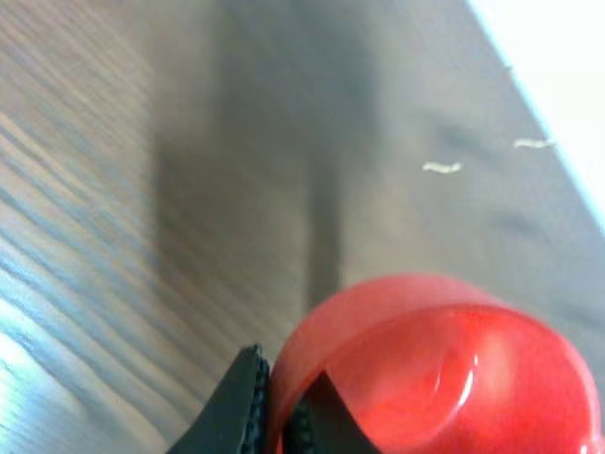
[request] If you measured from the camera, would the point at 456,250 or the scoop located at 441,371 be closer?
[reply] the scoop located at 441,371
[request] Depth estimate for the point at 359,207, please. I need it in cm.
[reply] 25.1 cm
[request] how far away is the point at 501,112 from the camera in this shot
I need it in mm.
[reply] 309 mm
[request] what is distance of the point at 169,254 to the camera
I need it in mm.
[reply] 198 mm
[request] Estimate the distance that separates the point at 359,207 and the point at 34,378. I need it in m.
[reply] 0.188 m
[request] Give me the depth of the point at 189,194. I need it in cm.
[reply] 20.2 cm
